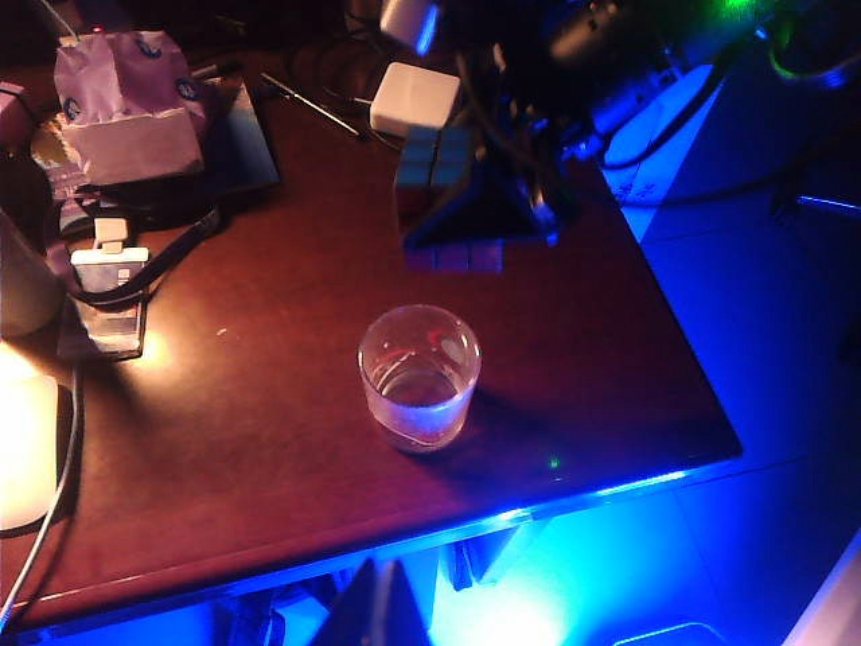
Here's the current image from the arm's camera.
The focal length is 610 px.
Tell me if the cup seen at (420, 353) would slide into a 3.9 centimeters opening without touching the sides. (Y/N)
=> N.
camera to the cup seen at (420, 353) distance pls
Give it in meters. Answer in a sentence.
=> Along the camera's viewing axis, the cup seen at (420, 353) is 0.455 meters out.
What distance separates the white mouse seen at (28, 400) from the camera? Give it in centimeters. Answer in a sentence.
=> The z-distance from the camera to the white mouse seen at (28, 400) is 44.9 centimeters.
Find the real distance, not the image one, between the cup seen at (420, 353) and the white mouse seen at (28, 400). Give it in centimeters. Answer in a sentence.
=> A straight line from the cup seen at (420, 353) to the white mouse seen at (28, 400) would be 28.8 centimeters long.
